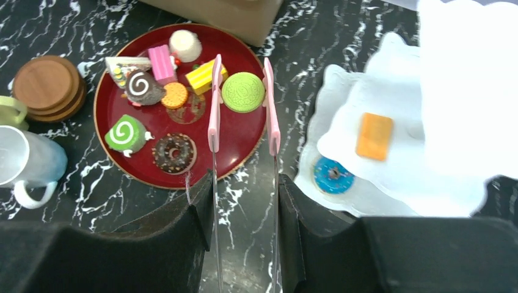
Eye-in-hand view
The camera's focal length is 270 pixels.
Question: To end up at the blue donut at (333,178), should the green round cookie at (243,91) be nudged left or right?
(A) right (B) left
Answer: A

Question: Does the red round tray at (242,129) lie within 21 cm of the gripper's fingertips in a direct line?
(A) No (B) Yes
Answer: A

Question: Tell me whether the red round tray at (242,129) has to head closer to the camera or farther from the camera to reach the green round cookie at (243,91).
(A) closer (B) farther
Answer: A

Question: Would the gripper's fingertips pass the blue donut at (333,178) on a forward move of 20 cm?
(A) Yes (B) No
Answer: A

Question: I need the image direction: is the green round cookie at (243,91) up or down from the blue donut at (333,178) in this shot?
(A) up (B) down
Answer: A

